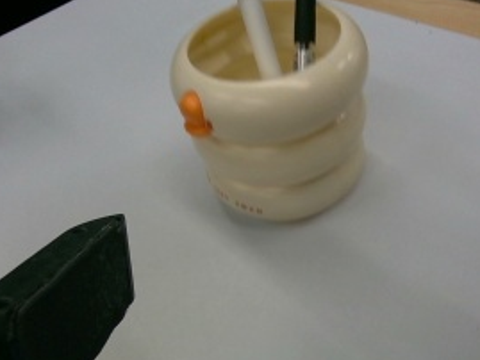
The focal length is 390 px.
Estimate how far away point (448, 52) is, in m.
0.33
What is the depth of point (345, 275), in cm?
21.5
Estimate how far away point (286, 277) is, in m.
0.22
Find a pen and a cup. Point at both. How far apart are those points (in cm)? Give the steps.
Pen: pixel (304, 31), depth ~ 19.6 cm
Cup: pixel (273, 129), depth ~ 17.5 cm
Difference in the image plane ~ 5.6 cm
Depth difference = 19.6 - 17.5 = 2.1 cm
Total distance = sqrt(difference in the image plane**2 + depth difference**2) = sqrt(5.6**2 + 2.1**2) = 6.0 cm
